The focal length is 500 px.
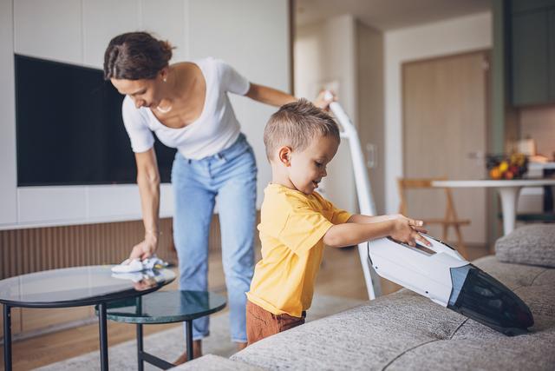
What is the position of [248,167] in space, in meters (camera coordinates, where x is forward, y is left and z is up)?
(1.82, 0.11, 0.07)

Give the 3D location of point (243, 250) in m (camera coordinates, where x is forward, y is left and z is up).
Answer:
(1.79, 0.12, -0.23)

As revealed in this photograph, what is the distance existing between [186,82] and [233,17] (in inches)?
78.0

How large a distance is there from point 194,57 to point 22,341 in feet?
6.35

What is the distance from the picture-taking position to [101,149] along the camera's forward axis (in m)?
2.85

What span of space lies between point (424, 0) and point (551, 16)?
1203mm

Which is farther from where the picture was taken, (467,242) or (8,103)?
(467,242)

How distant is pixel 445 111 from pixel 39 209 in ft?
15.8

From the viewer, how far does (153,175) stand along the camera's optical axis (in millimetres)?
1829

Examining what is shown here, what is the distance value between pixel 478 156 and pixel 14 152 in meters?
4.88

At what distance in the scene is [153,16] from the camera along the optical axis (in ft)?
10.0

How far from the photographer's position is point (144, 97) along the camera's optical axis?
5.32ft

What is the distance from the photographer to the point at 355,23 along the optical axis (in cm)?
573

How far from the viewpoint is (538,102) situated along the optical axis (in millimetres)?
4871

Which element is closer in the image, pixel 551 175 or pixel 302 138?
pixel 302 138

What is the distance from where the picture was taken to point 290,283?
3.86 feet

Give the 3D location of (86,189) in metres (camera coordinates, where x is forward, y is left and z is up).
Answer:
(2.72, 1.04, -0.02)

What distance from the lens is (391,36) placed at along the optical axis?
20.7 feet

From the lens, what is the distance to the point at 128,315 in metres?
1.43

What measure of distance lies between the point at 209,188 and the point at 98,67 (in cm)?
136

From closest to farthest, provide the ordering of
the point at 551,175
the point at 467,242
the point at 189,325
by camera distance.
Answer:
1. the point at 189,325
2. the point at 551,175
3. the point at 467,242

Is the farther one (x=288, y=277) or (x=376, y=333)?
(x=288, y=277)

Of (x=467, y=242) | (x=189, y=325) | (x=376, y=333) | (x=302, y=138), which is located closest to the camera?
(x=376, y=333)
